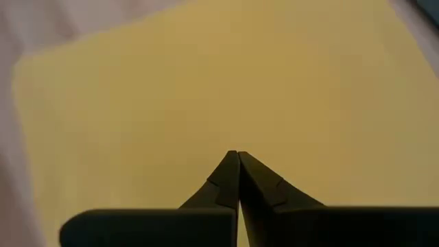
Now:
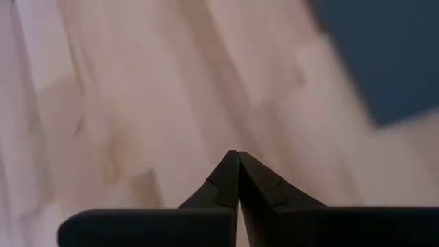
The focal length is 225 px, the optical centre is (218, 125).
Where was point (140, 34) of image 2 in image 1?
[217, 13]
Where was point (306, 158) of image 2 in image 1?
[417, 108]
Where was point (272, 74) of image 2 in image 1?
[363, 37]
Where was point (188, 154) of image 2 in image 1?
[303, 124]
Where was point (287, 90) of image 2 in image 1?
[381, 50]
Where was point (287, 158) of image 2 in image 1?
[399, 110]
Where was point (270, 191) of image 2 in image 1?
on the gripper
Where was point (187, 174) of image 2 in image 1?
[308, 145]
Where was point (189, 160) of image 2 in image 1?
[306, 131]
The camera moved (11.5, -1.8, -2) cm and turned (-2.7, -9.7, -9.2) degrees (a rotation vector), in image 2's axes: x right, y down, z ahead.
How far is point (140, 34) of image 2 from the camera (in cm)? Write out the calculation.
In image 1: (217, 13)
Lens distortion: small
Corrected for the turn = (217, 13) rotated by (2.7, 9.7, 9.2) degrees = (276, 1)
Shift in x = 276 - 140 = 136 px
Pixels from centre = 276 - 218 = 58 px
Depth = (focal length × move right - pixels from centre × move ahead) / shift = (225 × 11.5 - 58 × (-2)) / 136 = (2587.5 - (-116)) / 136 = 2703.5 / 136 = 19.9 cm
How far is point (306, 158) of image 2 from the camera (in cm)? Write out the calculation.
In image 1: (417, 108)
Lens distortion: small
Corrected for the turn = (417, 108) rotated by (2.7, 9.7, 9.2) degrees = (499, 135)
Shift in x = 499 - 306 = 193 px
Pixels from centre = 499 - 218 = 281 px
Depth = (focal length × move right - pixels from centre × move ahead) / shift = (225 × 11.5 - 281 × (-2)) / 193 = (2587.5 - (-562)) / 193 = 3149.5 / 193 = 16.3 cm
